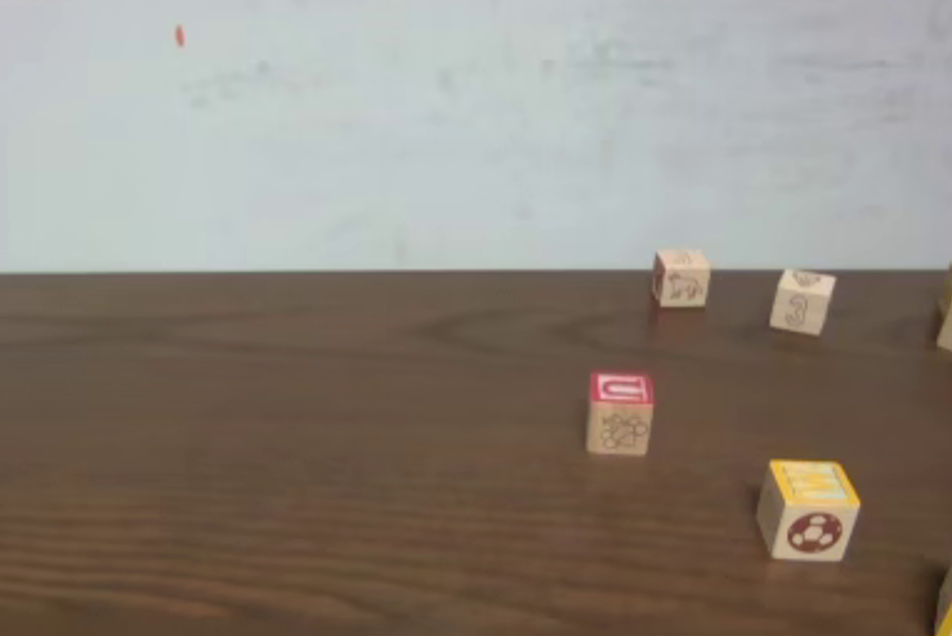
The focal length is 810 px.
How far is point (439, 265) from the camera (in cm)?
60.6
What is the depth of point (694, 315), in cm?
53.1
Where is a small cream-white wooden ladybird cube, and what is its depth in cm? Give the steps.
Position in the image: (808, 512)
Opposite edges: (807, 560), (811, 463)
Size in the image = √((811 - 807)² + (560 - 463)²) = 97 px
True size ≈ 4.1 cm
Distance = focal length × true size / size in the image = 810 × 4.1 / 97 = 34.2 cm
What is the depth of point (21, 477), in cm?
41.3
